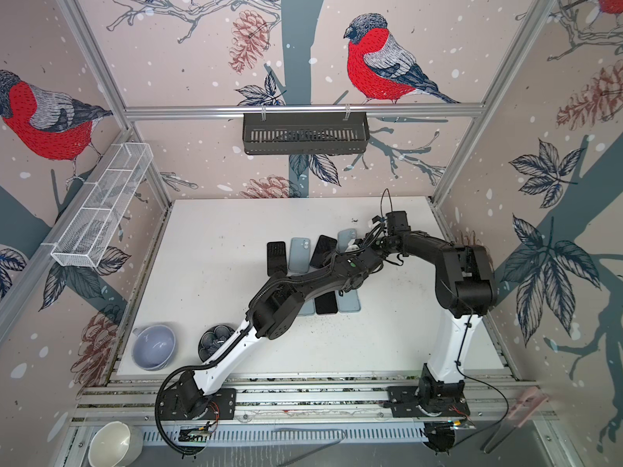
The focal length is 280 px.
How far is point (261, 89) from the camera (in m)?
0.941
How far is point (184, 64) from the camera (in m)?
0.879
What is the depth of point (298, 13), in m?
0.797
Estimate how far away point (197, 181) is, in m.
1.225
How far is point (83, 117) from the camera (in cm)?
81.2
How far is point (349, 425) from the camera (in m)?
0.714
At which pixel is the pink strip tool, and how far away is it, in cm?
(532, 399), 75.1 cm
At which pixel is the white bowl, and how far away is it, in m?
(115, 443), 0.685 m
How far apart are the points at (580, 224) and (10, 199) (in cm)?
123.8
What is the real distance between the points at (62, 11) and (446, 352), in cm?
124.6
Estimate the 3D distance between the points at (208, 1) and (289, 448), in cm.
117.5
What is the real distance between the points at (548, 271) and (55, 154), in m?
1.285
